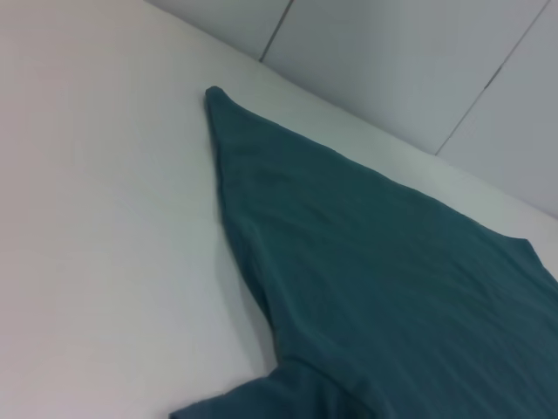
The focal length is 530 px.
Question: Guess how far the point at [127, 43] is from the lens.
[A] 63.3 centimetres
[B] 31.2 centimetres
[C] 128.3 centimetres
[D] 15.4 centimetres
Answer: [A] 63.3 centimetres

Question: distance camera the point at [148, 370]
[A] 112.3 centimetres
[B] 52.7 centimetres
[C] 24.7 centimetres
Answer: [C] 24.7 centimetres

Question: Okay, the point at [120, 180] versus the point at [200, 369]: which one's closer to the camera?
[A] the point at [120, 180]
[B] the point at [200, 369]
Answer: [B] the point at [200, 369]

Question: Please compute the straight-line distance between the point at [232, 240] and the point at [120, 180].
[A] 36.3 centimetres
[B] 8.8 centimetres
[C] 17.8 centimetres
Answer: [B] 8.8 centimetres

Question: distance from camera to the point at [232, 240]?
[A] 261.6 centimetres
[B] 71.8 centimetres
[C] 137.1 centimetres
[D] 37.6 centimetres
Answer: [D] 37.6 centimetres

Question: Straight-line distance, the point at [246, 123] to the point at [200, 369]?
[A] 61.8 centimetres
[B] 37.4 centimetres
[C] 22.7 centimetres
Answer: [B] 37.4 centimetres

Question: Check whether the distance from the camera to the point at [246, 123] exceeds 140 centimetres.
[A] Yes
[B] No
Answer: [B] No

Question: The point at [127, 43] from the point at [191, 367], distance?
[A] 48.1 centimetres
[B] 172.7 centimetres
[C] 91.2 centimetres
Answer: [A] 48.1 centimetres

